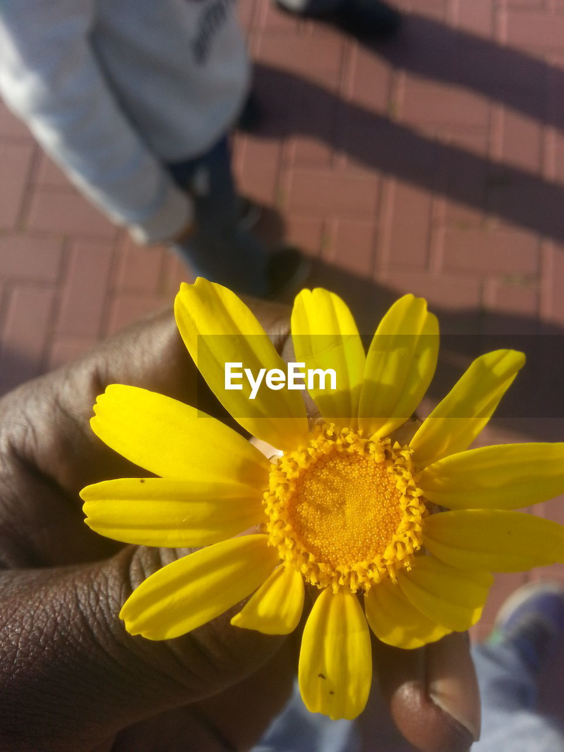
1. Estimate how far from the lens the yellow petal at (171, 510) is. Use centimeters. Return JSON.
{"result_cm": 10.4}
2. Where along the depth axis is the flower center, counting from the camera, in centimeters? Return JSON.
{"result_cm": 10.8}
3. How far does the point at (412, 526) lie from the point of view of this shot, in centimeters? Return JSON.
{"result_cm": 10.6}
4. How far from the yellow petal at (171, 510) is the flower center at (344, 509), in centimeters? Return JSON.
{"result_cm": 2.1}
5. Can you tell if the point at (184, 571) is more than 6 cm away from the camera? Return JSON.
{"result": true}
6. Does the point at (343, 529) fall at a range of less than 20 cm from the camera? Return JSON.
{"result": true}
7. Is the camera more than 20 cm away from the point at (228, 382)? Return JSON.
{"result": false}
